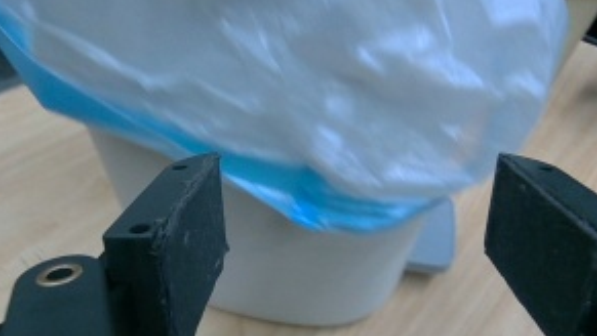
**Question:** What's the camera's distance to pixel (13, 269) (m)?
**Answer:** 0.303 meters

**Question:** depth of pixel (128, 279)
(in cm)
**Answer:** 7.5 centimeters

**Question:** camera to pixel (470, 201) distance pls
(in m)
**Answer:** 0.358 meters

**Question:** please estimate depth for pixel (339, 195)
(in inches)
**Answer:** 6.0 inches

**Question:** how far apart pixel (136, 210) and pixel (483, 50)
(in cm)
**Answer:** 9.9 centimeters

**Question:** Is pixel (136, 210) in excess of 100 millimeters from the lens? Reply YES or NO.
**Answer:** NO

